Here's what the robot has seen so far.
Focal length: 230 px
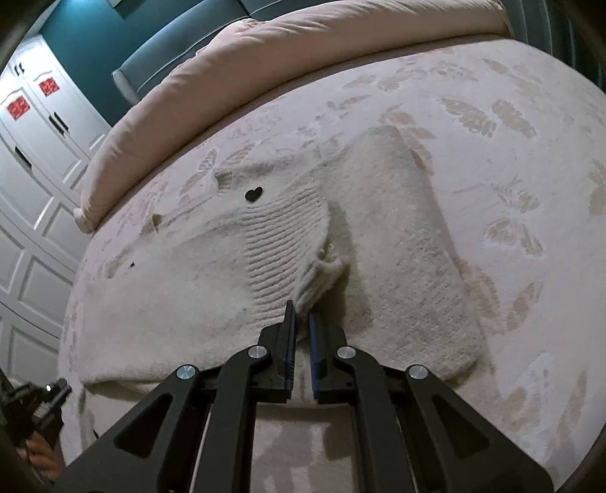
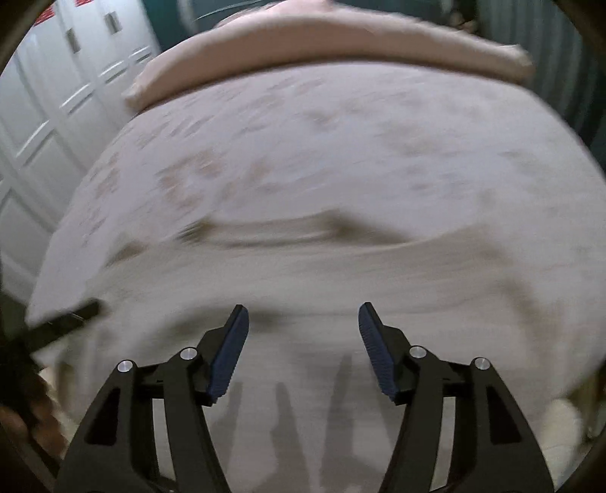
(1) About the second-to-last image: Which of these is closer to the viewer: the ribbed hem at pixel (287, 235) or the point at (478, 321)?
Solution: The point at (478, 321)
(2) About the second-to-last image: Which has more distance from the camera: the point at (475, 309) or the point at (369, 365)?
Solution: The point at (475, 309)
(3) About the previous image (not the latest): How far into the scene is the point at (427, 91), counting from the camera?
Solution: About 8.4 in
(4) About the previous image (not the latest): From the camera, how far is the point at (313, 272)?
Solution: About 4.6 in
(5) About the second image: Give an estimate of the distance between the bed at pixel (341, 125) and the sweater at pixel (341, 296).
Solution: About 10.8 in
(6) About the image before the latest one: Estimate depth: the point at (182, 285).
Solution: About 7.2 in
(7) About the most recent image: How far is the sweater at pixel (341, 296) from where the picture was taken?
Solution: About 7.4 in
